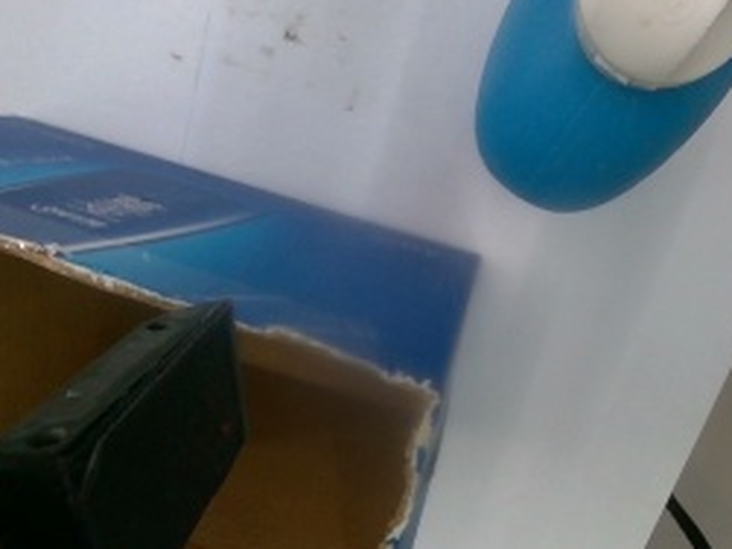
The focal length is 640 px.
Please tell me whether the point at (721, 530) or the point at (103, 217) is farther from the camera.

point at (721, 530)

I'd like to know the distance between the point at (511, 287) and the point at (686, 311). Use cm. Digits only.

9.1

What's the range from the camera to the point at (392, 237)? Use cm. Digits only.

31.1

